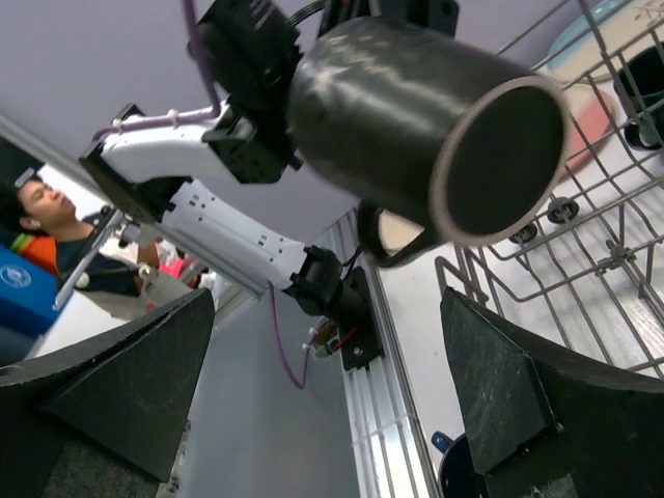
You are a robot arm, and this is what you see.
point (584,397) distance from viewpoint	0.06 m
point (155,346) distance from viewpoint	0.10 m
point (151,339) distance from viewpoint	0.10 m
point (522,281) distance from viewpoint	0.50 m
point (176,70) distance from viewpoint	0.69 m
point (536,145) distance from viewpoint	0.11 m
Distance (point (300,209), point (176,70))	0.36 m
